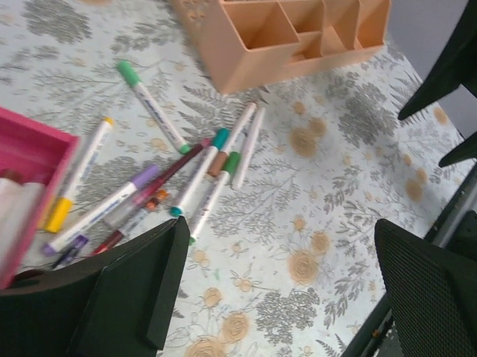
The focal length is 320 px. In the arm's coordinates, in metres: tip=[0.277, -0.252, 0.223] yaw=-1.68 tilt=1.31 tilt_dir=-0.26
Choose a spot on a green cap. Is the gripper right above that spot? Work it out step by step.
Green cap: at (125, 70)
Where the gripper would land: (180, 272)
Gap right in the image: about -0.088 m
Gap up in the image: about 0.213 m
Image right, in the arm's axes = (cos(yaw), sin(yaw)) = (cos(-1.68), sin(-1.68)) = (-0.109, -0.994)
Image up, in the arm's axes = (-sin(yaw), cos(yaw)) = (0.994, -0.109)
Move = gap right * image right + gap up * image up = -0.088 * (-0.109, -0.994) + 0.213 * (0.994, -0.109) = (0.221, 0.064) m
New position = tip + move = (0.277, -0.252) + (0.221, 0.064) = (0.498, -0.188) m
Length of the move = sqrt(0.221^2 + 0.064^2) = 0.230 m
Lined up (within 0.02 m)? 0.230 >= 0.02, so no
